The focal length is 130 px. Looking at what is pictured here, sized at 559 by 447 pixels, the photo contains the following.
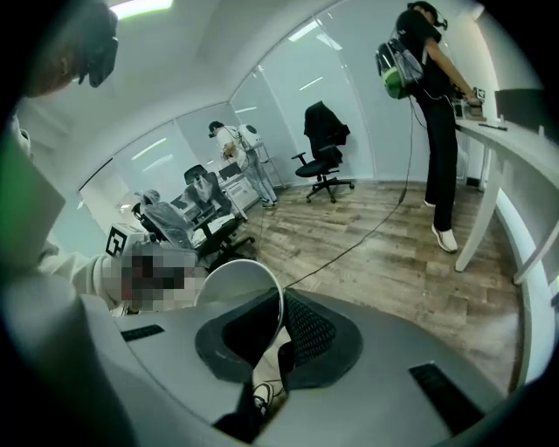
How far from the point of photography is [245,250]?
5.219 feet

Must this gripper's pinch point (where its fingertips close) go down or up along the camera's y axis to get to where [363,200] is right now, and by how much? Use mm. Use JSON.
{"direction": "up", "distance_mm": 349}

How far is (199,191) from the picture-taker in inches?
63.05

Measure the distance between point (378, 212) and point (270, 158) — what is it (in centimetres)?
230.9

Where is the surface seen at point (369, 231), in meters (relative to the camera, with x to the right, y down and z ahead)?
(0.727, 0.044, 0.984)

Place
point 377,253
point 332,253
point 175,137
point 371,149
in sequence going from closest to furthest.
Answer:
point 377,253, point 332,253, point 371,149, point 175,137

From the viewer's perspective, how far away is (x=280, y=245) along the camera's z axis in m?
1.362

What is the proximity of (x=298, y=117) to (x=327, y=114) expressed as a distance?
1.973 ft

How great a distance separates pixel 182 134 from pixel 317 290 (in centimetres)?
327.3

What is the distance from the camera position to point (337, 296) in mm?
718

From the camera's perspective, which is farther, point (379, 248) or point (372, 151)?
point (372, 151)

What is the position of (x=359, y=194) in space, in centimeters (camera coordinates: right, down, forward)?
(94.8, -39.5, 145.5)

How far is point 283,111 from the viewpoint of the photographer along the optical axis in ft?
5.610

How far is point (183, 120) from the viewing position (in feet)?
5.917

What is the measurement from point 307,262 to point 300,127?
1952 millimetres

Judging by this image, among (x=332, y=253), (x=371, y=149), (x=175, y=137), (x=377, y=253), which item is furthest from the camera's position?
(x=175, y=137)

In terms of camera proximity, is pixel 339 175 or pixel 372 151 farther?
pixel 339 175

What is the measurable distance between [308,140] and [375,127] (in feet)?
3.235

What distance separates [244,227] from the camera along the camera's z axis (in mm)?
2167

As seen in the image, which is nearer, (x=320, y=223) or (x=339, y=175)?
(x=320, y=223)

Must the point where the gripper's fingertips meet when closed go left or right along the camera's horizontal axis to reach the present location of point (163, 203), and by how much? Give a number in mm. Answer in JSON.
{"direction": "left", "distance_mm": 1243}

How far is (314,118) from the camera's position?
1383 mm

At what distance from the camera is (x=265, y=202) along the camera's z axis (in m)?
2.337

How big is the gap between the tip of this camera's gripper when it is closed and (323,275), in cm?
88.5

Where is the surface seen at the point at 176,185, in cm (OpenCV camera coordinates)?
(-197.7, -77.3, 204.1)

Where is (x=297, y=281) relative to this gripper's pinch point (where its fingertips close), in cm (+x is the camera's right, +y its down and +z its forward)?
(12.3, 35.8, 83.0)

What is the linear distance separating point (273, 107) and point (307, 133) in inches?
32.13
